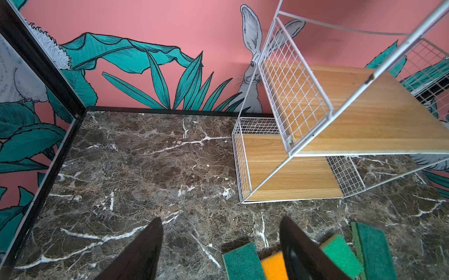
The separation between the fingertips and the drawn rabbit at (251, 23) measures 412mm.
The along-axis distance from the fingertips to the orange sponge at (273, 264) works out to 115mm.
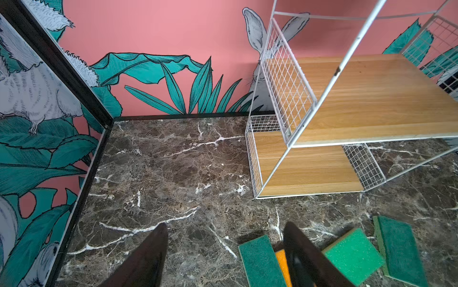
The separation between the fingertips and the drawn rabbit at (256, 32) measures 441mm.
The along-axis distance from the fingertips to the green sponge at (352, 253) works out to 142mm.
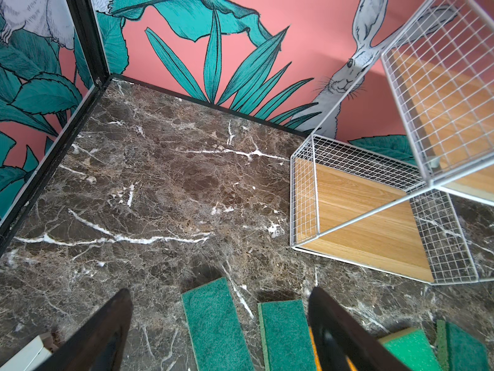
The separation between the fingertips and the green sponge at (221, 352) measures 251mm.
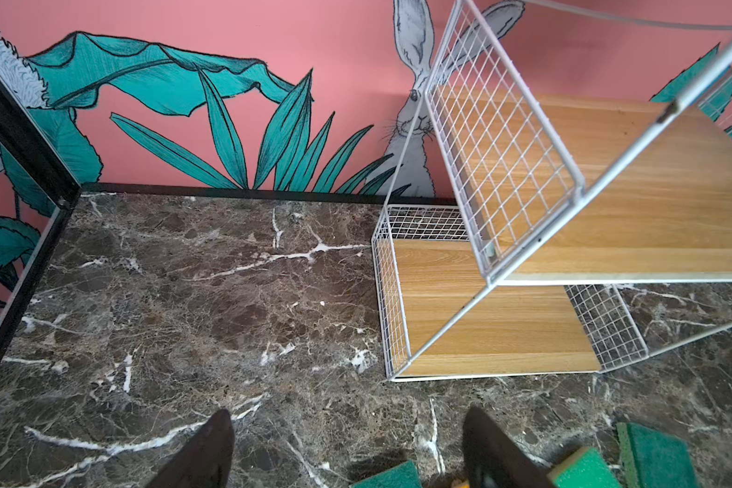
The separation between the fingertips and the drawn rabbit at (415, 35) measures 412mm.
